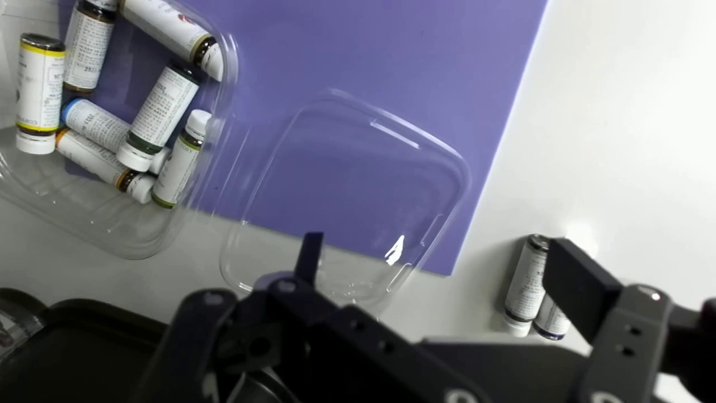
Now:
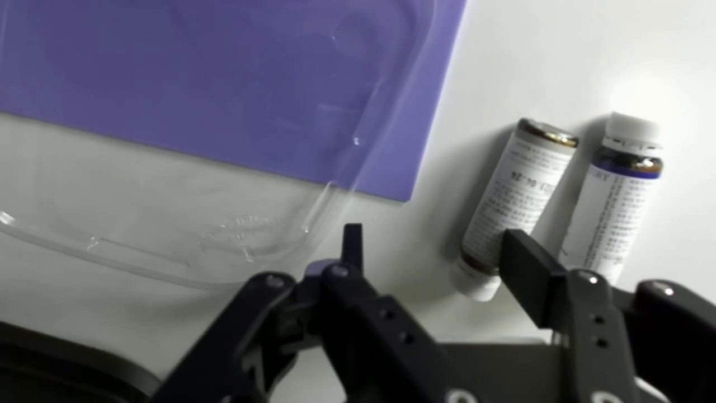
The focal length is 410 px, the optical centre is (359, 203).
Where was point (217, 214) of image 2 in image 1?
[336, 277]
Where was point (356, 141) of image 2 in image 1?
[422, 243]
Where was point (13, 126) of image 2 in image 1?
[225, 223]
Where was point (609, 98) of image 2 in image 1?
[564, 230]
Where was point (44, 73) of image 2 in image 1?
[250, 198]
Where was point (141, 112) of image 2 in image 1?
[301, 221]
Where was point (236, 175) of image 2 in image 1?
[350, 256]
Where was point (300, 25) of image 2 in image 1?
[396, 184]
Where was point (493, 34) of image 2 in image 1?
[500, 195]
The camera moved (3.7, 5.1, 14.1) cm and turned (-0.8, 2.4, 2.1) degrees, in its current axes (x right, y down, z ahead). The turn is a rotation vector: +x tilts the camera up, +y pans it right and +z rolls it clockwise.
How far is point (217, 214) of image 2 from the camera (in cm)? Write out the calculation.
Match in image 1: (336, 277)
Lens distortion: small
With the camera's turn undone = (336, 277) rotated by (0.8, -2.4, -2.1) degrees = (321, 272)
Shift in x = 321 − 217 = 104 px
Pixels from centre = 321 − 359 = -38 px
Depth = (focal length × move right − pixels from centre × move ahead) ÷ shift = (410 × 3.7 − (-38) × 14.1) ÷ 104 = (1517 − (-535.8)) ÷ 104 = 2052.8 ÷ 104 = 19.7 cm
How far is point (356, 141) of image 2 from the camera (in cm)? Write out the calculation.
Match in image 1: (422, 243)
Lens distortion: small
With the camera's turn undone = (422, 243) rotated by (0.8, -2.4, -2.1) degrees = (406, 235)
Shift in y = 235 − 141 = 94 px
Pixels from centre = 235 − 203 = 32 px
Depth = (focal length × move down − pixels from centre × move ahead) ÷ shift = (410 × 5.1 − 32 × 14.1) ÷ 94 = (2091 − 451.2) ÷ 94 = 1639.8 ÷ 94 = 17.4 cm
